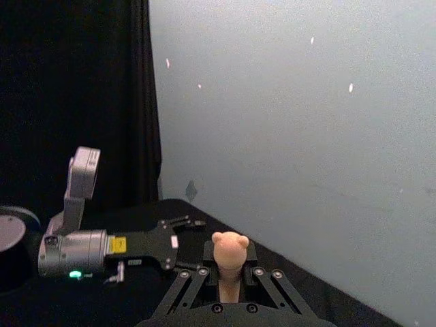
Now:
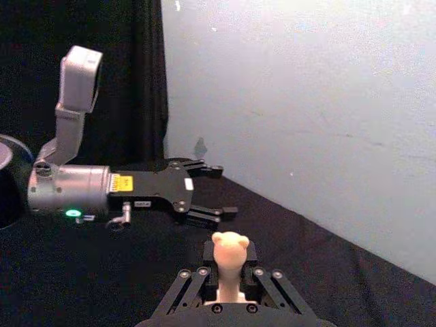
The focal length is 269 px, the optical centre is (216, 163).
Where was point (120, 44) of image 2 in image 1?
[116, 97]
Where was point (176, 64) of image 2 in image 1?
[167, 113]
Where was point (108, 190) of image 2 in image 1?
[105, 252]
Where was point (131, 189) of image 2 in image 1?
[124, 250]
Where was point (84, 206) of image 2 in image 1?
[85, 267]
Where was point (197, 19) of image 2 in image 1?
[185, 76]
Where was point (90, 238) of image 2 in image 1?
[89, 287]
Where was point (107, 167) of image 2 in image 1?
[104, 231]
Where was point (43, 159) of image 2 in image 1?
[51, 233]
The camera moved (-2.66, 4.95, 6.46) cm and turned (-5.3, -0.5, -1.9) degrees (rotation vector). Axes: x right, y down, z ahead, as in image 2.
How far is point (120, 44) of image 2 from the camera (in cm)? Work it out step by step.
Match in image 1: (116, 97)
Lens distortion: small
Corrected for the turn = (116, 97) rotated by (5.3, 0.5, 1.9) degrees = (119, 67)
Shift in y = 67 - 44 = 23 px
Pixels from centre = 67 - 163 = -96 px
Depth = (focal length × move down - pixels from centre × move ahead) / shift = (269 × 4.95 - (-96) × 6.46) / 23 = (1331.55 - (-620.16)) / 23 = 1951.71 / 23 = 84.9 cm
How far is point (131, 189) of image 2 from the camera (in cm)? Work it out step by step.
Match in image 1: (124, 250)
Lens distortion: small
Corrected for the turn = (124, 250) rotated by (5.3, 0.5, 1.9) degrees = (126, 220)
Shift in y = 220 - 189 = 31 px
Pixels from centre = 220 - 163 = 57 px
Depth = (focal length × move down - pixels from centre × move ahead) / shift = (269 × 4.95 - 57 × 6.46) / 31 = (1331.55 - 368.22) / 31 = 963.33 / 31 = 31.1 cm
